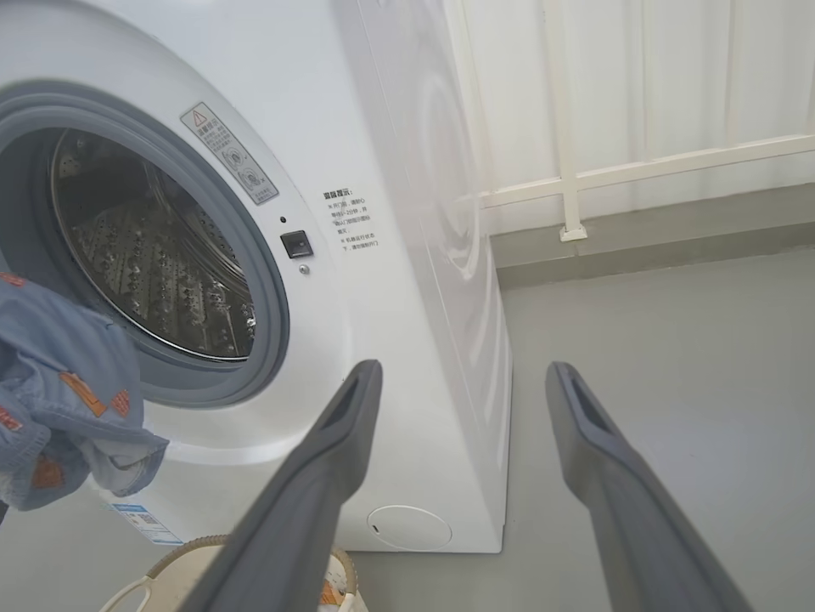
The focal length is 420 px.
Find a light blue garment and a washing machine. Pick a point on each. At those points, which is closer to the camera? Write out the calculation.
Light blue garment: pixel (24, 368), depth ≈ 26.9 cm
Washing machine: pixel (190, 158), depth ≈ 31.8 cm
Comparison: 26.9 < 31.8
Closer to the camera: light blue garment
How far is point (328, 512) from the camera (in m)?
0.075
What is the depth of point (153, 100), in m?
0.299
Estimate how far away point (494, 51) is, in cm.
105.5
